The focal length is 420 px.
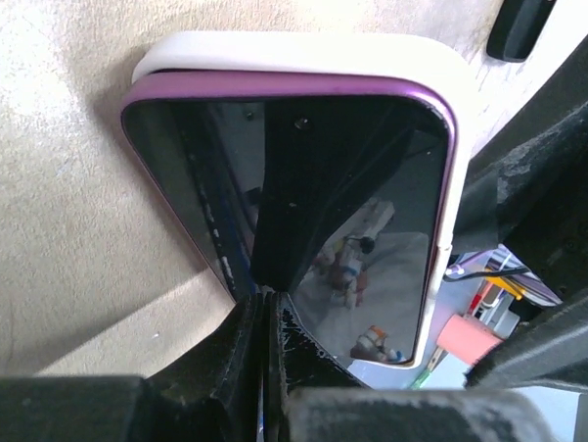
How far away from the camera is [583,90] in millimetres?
133

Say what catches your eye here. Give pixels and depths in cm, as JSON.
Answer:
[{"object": "purple phone", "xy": [347, 176], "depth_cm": 10.4}]

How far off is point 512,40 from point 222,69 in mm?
264

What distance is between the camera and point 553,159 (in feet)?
0.477

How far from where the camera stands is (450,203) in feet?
0.349

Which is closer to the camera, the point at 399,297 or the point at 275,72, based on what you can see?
the point at 275,72

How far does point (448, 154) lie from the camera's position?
93mm

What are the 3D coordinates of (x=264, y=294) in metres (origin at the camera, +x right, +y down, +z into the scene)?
(-0.010, 0.024, 0.138)

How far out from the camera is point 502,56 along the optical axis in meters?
0.283

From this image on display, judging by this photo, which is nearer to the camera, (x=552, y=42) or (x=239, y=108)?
(x=239, y=108)

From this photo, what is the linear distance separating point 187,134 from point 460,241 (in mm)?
107

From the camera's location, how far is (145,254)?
0.423 feet

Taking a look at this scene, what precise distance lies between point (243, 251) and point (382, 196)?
0.159 feet

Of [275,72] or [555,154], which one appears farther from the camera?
[555,154]

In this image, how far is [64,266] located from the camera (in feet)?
0.355

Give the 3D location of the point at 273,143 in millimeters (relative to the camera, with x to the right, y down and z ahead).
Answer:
(-5, -18, 98)

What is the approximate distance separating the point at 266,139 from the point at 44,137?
48 millimetres

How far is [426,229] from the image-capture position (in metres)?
0.115
